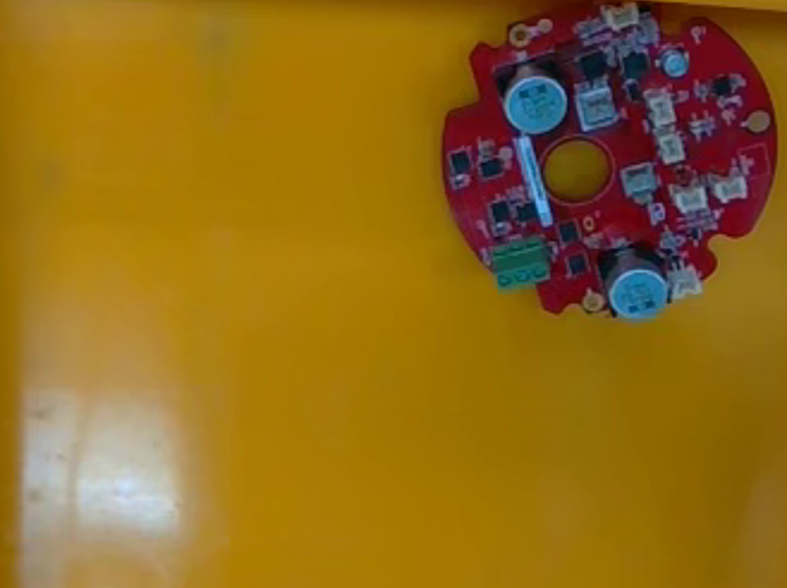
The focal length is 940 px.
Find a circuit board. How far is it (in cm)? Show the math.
Position in the image: (685, 139)
Edges: (442, 144), (773, 173)
Size in pixels = sqrt((773 - 442)**2 + (173 - 144)**2) = 332 px
Actual size ~ 9.3 cm
Distance from the camera = focal length * actual size / size in pixels = 940 * 9.3 / 332 = 26.3 cm
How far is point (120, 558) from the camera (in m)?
0.32
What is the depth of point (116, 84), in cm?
26.2
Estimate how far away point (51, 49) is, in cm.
25.8
